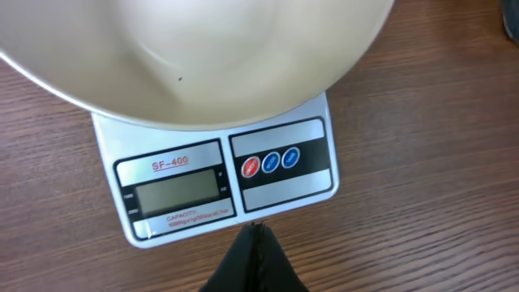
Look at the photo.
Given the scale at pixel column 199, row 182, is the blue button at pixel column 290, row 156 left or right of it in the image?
right

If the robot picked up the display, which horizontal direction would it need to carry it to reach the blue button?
right

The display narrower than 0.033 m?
Yes

